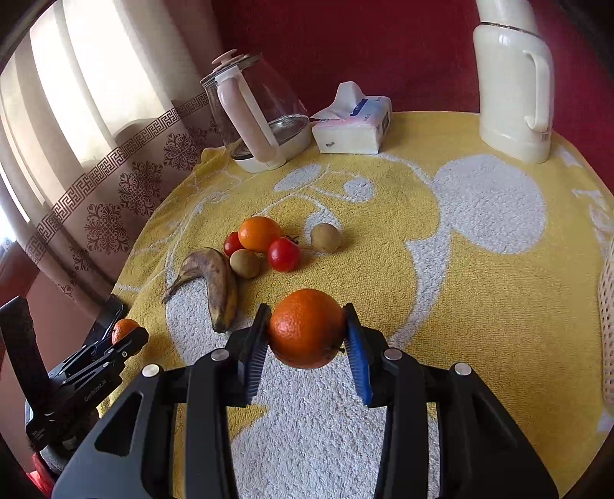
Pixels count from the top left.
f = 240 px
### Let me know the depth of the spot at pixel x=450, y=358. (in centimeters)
11.5 centimeters

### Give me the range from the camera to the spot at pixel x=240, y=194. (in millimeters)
324 millimeters

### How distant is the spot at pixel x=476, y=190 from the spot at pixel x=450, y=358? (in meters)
0.167 meters

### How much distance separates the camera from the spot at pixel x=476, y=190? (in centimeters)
18.6 centimeters

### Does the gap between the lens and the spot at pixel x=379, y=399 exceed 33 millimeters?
Yes

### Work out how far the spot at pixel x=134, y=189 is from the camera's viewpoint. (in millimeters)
483 millimeters

